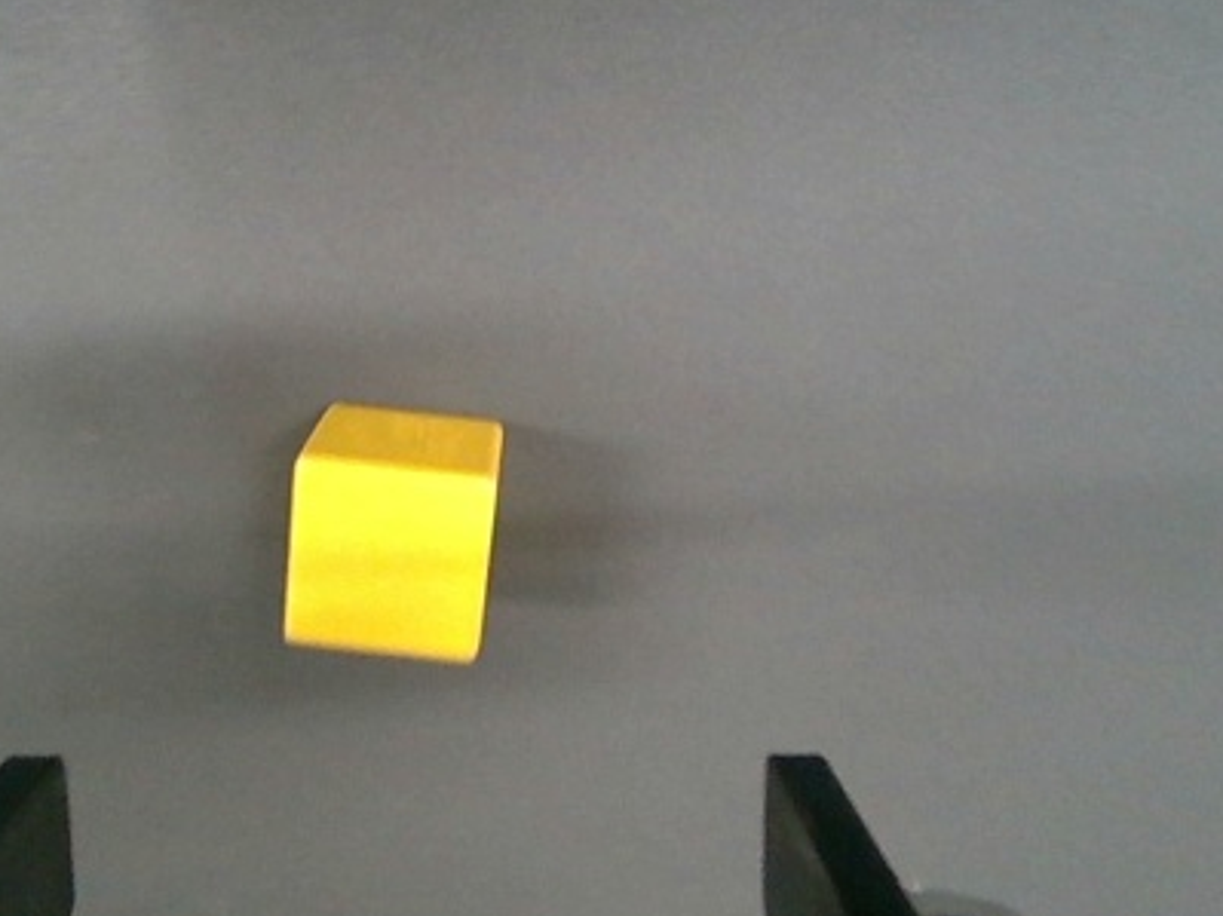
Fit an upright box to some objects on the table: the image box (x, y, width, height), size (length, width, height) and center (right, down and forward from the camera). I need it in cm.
1. yellow cube: [285, 404, 218, 258], [5.2, 4.7, 5.5], [-5.5, 1.6, 30.7] cm

